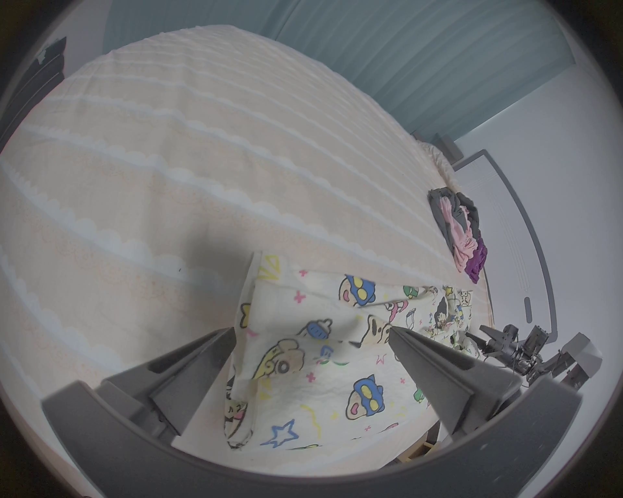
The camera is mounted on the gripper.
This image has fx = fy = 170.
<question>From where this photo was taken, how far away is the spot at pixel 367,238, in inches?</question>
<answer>around 8.8 in</answer>
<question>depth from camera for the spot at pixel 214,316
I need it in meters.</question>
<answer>around 0.104 m</answer>
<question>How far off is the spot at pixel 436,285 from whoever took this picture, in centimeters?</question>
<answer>around 30.6 cm</answer>
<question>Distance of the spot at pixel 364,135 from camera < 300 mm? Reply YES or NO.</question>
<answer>NO</answer>
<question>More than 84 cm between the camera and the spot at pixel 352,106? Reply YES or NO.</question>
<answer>NO</answer>
